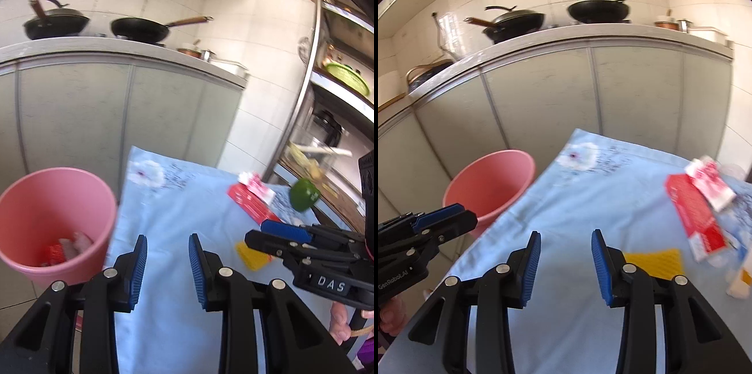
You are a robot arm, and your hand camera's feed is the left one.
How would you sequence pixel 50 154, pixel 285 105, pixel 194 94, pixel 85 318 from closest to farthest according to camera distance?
pixel 85 318, pixel 50 154, pixel 194 94, pixel 285 105

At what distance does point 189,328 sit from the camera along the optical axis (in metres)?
0.150

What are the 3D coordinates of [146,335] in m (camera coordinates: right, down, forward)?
(-0.036, 0.150, 0.129)

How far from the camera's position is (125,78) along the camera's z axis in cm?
51.5

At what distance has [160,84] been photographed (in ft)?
2.053

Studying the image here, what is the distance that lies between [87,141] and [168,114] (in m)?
0.369

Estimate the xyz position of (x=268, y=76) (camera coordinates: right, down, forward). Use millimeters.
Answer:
(515, -677, 853)

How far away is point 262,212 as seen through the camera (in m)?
0.328

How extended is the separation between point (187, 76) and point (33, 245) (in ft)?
2.695

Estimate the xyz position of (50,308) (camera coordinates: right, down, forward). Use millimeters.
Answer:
(-52, 48, 42)

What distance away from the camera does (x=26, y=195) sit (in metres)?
0.238

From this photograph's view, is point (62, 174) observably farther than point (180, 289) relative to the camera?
Yes

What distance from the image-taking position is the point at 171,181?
0.363 meters

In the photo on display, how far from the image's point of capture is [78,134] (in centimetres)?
52.1

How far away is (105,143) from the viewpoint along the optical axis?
620 millimetres

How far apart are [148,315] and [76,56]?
64.2 centimetres

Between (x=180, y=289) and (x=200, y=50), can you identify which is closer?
(x=180, y=289)

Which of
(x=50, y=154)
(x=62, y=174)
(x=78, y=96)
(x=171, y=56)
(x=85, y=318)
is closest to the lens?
(x=85, y=318)

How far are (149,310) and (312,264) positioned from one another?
0.534 ft

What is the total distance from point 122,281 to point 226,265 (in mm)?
202

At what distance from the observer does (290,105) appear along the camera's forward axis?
825mm

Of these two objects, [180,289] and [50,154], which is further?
[50,154]

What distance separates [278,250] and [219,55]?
1361 mm
